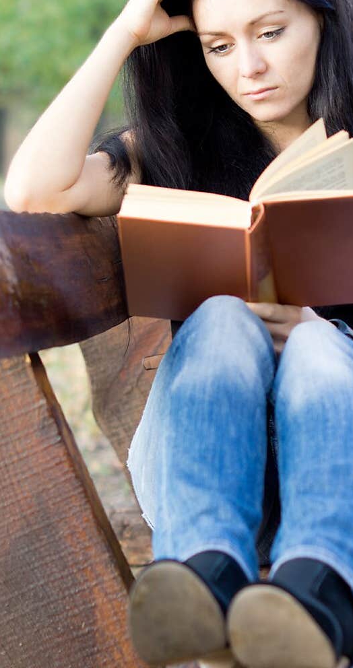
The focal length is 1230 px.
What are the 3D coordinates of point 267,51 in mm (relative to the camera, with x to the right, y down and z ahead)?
(175, -541, 2337)

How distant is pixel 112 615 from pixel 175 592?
2.48ft

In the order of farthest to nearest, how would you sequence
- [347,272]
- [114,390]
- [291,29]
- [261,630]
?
[114,390]
[291,29]
[347,272]
[261,630]

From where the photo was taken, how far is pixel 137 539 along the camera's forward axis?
3.35m

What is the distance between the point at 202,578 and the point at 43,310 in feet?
1.70

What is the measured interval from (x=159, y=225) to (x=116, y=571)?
70 cm

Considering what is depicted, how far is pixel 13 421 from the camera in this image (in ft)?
7.31

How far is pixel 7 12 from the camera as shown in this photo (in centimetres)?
2685

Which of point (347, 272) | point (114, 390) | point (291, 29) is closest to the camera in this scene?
point (347, 272)

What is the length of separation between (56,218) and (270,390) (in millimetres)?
486

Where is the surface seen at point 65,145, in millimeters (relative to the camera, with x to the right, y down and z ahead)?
(-205, -348, 2268)

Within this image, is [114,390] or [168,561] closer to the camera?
[168,561]

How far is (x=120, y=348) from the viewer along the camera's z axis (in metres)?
3.24

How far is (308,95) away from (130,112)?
0.39 meters

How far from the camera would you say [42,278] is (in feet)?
6.21

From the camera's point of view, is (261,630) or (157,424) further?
(157,424)

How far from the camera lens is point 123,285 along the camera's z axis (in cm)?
225

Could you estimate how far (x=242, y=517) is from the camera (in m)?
1.70

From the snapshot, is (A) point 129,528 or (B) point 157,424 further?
(A) point 129,528

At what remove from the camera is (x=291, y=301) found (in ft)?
6.72

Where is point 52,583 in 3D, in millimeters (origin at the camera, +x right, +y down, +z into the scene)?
(-229, 464, 2297)

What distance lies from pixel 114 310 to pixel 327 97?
627 mm

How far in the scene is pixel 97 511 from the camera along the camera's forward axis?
2.27 meters
